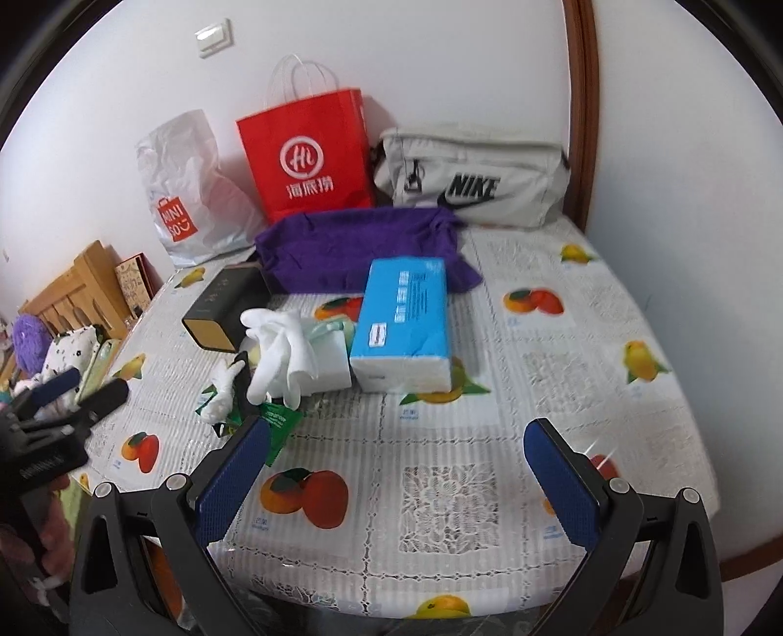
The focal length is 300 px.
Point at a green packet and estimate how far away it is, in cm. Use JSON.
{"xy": [281, 418], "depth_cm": 24.2}
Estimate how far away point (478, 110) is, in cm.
51.0
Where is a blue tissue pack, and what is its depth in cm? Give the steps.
Location: (401, 352)
Endpoints: (357, 326), (446, 324)
Apparent size = √((446 − 357)² + (326 − 324)²) = 89 px
Real size ≈ 8.4 cm
Depth = focal length × real size / apparent size = 300 × 8.4 / 89 = 28.3 cm
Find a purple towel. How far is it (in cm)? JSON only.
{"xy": [324, 252], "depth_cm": 49.5}
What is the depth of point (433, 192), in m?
0.49
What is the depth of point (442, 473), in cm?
23.2
